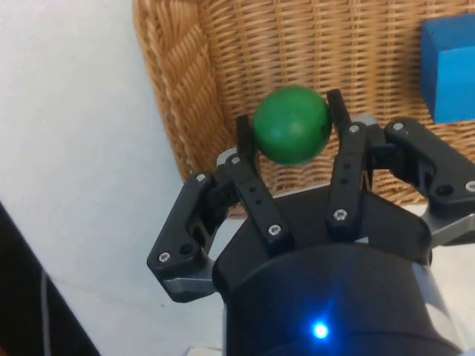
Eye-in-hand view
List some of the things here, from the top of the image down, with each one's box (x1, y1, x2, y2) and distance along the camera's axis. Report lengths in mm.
wicker basket: [134, 0, 475, 204]; 333 mm
blue block: [421, 14, 475, 123]; 264 mm

